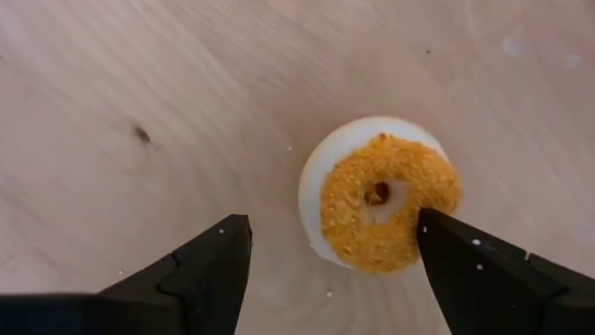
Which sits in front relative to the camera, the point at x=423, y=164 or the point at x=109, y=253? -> The point at x=423, y=164 is the nearer one.
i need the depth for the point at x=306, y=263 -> The depth is 12.4 cm.
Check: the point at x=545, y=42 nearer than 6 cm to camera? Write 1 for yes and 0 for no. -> 0
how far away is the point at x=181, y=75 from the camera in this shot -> The camera is 11.2 cm from the point at x=181, y=75.
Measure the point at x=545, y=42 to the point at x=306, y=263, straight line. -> Best guess: 10.7 cm.
